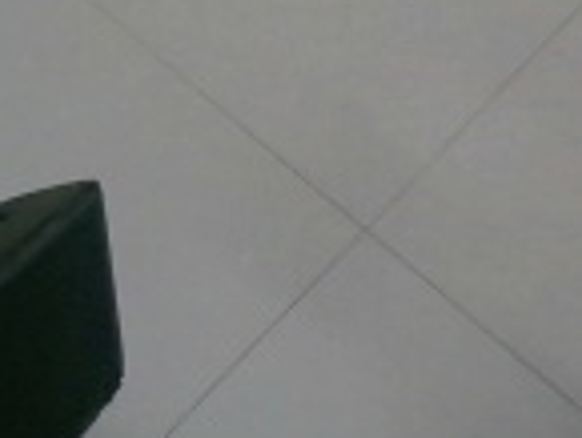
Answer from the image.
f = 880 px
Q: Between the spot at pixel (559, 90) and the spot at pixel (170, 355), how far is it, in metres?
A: 0.100 m
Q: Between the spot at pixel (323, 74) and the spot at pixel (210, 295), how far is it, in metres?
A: 0.056 m
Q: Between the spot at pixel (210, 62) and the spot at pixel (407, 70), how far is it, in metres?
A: 0.047 m
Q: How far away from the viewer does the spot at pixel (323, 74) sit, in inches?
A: 8.0 in
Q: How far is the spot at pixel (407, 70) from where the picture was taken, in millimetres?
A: 198 mm
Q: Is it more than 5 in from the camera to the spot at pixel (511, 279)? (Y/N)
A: Y
